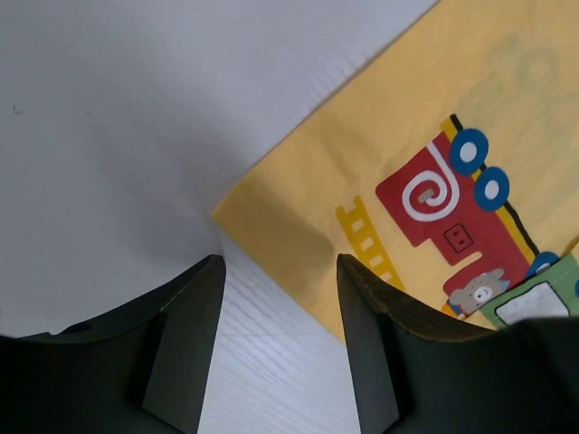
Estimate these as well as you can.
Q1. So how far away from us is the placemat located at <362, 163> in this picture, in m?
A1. About 0.15 metres from the camera.

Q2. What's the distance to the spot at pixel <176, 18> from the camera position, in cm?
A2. Approximately 12 centimetres.

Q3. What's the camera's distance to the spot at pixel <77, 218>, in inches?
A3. It's roughly 5 inches from the lens.

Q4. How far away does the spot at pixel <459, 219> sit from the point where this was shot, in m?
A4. 0.16 metres or so.

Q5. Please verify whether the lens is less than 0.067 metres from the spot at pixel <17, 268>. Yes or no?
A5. No

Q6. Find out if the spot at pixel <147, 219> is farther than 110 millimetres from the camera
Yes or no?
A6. Yes

